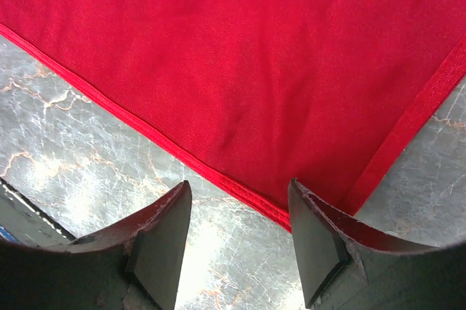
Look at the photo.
Does the napkin located at (261, 84) lie closer than 2.7 cm to the tips of the claw? True or false?
False.
